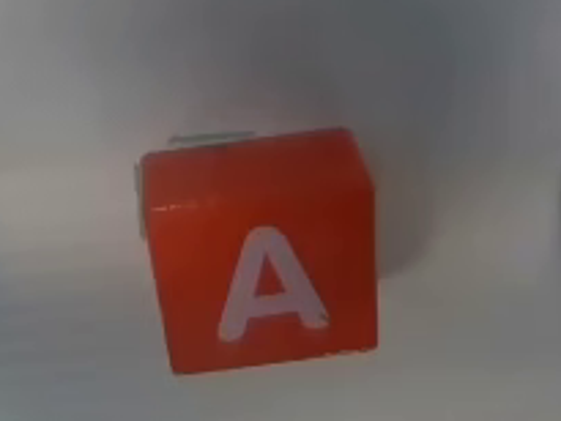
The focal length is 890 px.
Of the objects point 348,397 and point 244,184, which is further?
point 348,397

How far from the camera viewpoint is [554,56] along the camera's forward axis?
12.6 centimetres

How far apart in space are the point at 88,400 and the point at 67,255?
0.095 feet

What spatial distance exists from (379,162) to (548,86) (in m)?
0.025

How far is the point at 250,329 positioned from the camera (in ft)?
0.401

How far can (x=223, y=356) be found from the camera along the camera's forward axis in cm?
12.4

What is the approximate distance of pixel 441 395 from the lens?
0.512ft

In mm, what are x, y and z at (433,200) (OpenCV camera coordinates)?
(22, -1, 135)

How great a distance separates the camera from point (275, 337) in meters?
0.124

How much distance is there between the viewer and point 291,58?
12.0 centimetres

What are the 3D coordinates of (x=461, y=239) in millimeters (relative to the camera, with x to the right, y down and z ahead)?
(27, 4, 140)

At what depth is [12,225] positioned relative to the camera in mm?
126

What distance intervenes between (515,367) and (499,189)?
0.036 meters

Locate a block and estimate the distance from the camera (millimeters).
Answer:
(255, 252), 116 millimeters

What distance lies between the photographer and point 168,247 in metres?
0.114

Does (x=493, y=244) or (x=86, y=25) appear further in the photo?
(x=493, y=244)

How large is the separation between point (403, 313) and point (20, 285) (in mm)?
61
